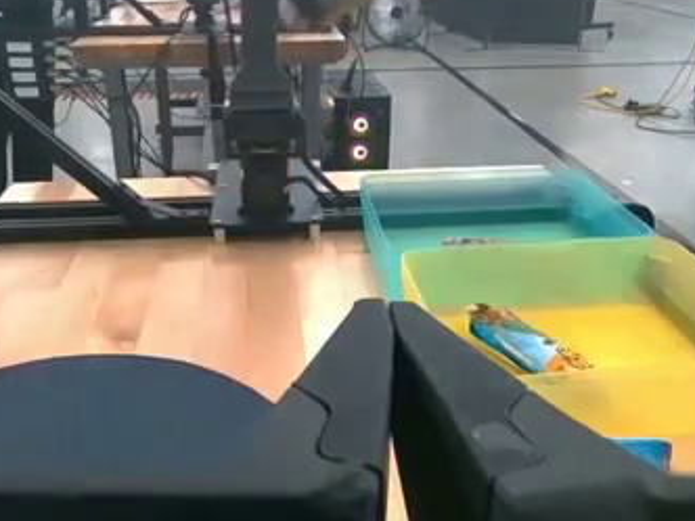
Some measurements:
1. what is distance between point x=444, y=78 and point x=446, y=199
(Unit: metres) Roughly is fine. Just the number.
4.5
2. Say which is nearer to the lens: point x=426, y=86 or point x=105, y=413.
point x=105, y=413
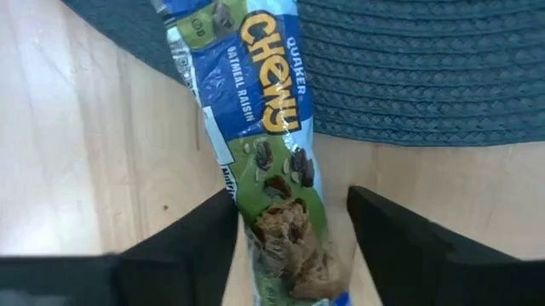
3. what is distance between point x=49, y=14 and point x=200, y=274
(Unit: metres) Roughly is fine. Just the number.
0.1
4. Say which is nearer to the lens: point x=200, y=274 or point x=114, y=121.
point x=200, y=274
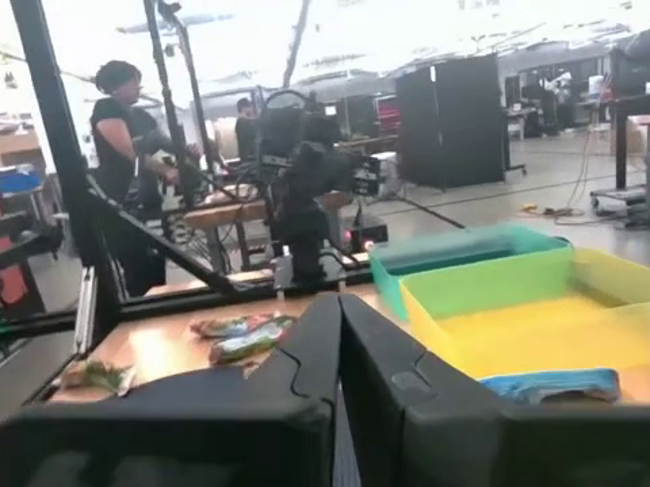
5. what is distance between point x=526, y=177 and point x=209, y=34
(Unit: metres) Roughly is fine. Just the number.
4.0
6. Say which is nearer to the lens: point x=402, y=102 or point x=209, y=34.
point x=209, y=34
